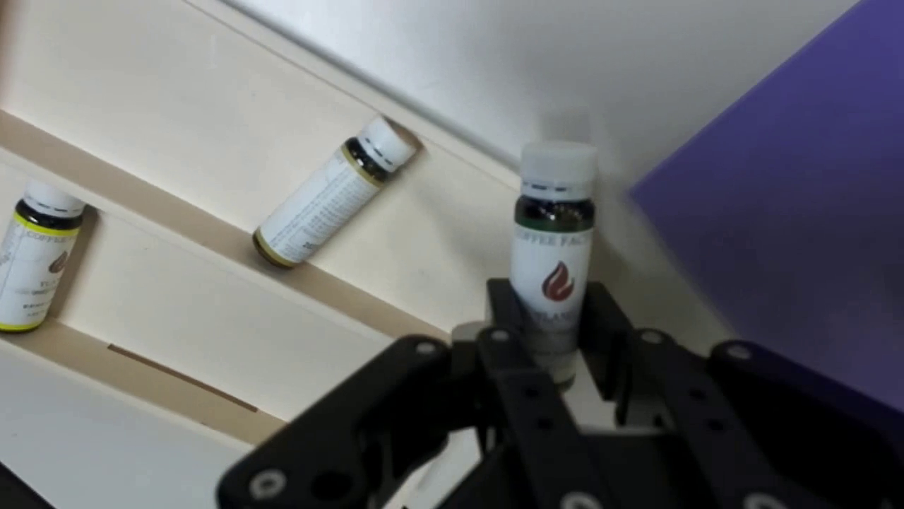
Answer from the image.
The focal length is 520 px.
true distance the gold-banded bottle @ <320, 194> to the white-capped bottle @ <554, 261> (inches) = 4
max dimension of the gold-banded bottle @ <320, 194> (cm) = 8
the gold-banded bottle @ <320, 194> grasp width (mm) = 25
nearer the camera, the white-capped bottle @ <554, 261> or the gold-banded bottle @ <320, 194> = white-capped bottle
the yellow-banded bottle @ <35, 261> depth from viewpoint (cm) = 22
